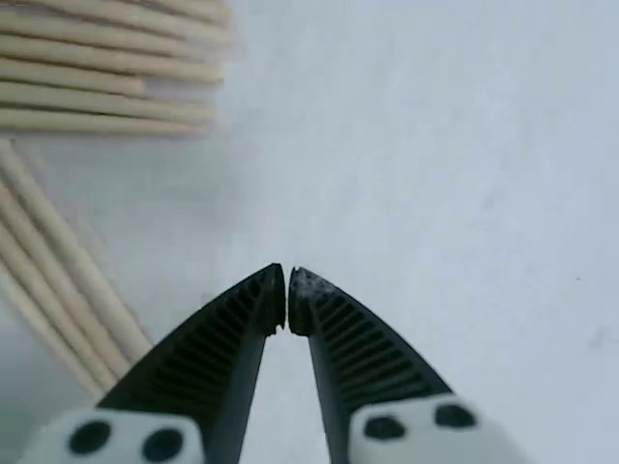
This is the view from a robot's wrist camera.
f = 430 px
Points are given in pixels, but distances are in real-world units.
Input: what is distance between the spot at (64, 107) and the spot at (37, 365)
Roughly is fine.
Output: ~84 mm
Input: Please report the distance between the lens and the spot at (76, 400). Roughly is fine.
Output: ~149 mm
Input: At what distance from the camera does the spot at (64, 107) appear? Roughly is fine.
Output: ~136 mm
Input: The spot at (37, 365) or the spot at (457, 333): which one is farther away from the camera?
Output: the spot at (457, 333)
